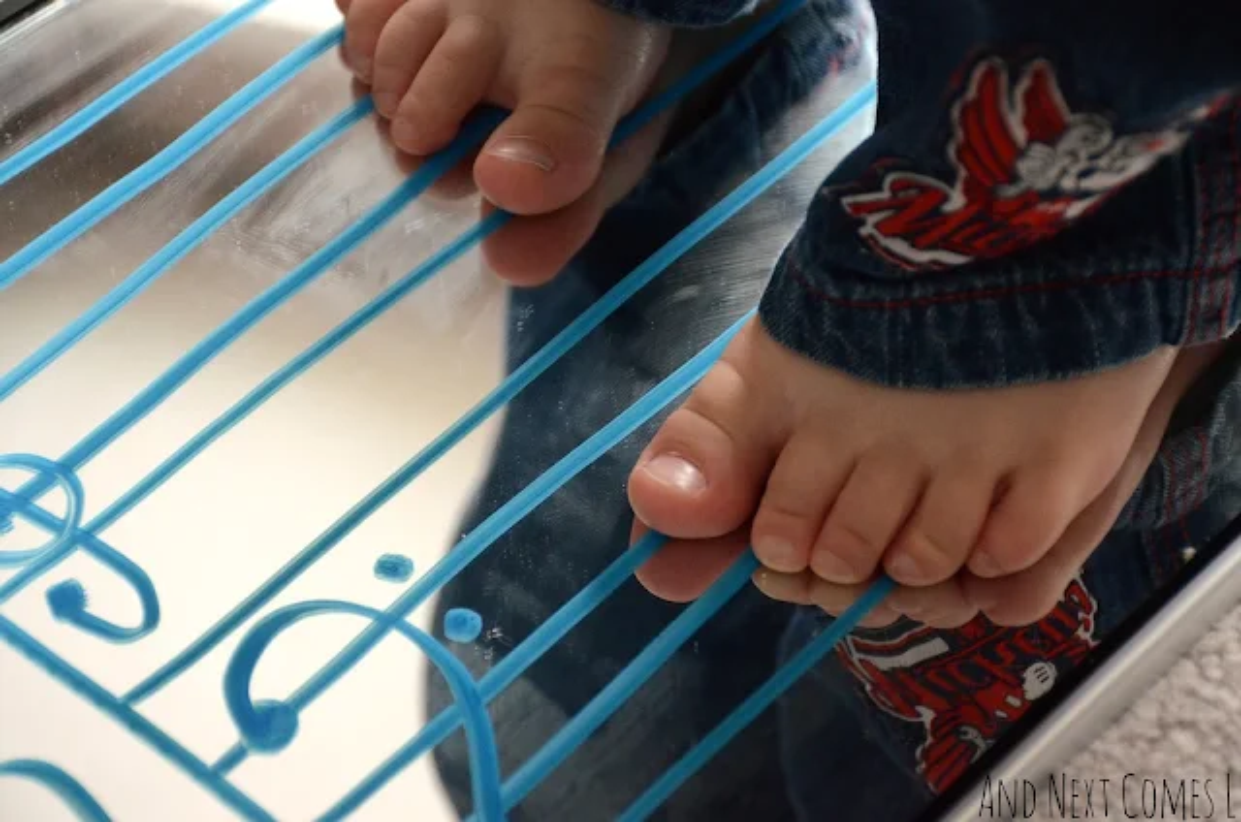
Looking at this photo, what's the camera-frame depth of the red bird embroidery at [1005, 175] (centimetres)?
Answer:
27.4
